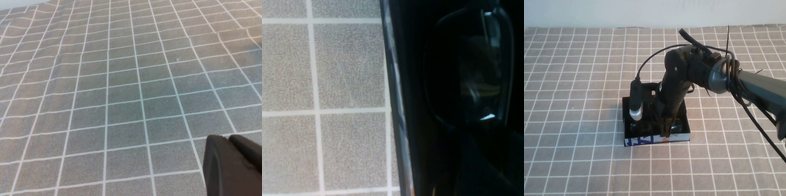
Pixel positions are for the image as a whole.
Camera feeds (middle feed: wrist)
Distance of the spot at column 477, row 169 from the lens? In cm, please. 7 cm
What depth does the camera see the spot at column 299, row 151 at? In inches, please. 6 in
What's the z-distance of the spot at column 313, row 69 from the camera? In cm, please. 14 cm
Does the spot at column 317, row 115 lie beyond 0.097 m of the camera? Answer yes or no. yes
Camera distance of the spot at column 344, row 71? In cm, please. 14 cm
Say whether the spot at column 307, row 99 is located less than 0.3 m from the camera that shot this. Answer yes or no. yes
